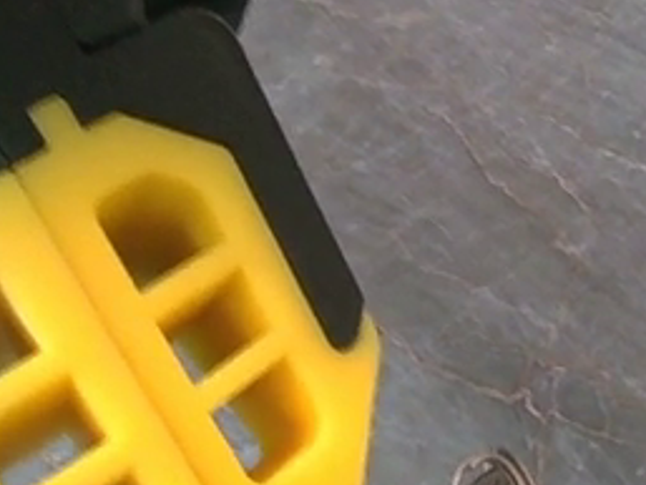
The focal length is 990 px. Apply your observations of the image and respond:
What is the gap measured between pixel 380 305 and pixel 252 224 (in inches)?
9.96

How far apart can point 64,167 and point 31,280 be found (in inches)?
0.45

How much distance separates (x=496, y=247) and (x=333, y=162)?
0.080 metres

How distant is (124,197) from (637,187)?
311 millimetres

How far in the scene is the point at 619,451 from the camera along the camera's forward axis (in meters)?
0.308

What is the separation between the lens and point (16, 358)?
0.353 ft

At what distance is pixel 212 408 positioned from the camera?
0.103 metres

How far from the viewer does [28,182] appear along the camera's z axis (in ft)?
0.320

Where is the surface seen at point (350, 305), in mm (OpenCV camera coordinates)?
(3, 7, 111)

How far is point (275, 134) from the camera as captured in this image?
0.108m

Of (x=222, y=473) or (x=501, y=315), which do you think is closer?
(x=222, y=473)

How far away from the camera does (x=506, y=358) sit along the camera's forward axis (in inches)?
13.21

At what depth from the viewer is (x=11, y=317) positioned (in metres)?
0.099

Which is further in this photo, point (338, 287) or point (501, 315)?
point (501, 315)

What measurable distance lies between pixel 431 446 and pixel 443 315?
52 millimetres

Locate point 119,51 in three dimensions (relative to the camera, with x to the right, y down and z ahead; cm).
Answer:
(-2.0, -1.9, 10.2)

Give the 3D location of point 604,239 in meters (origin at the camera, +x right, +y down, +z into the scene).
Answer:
(0.107, -0.001, 0.363)

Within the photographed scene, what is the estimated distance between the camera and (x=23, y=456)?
0.105m

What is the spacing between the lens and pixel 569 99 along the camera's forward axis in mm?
414

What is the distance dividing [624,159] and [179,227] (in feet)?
1.026
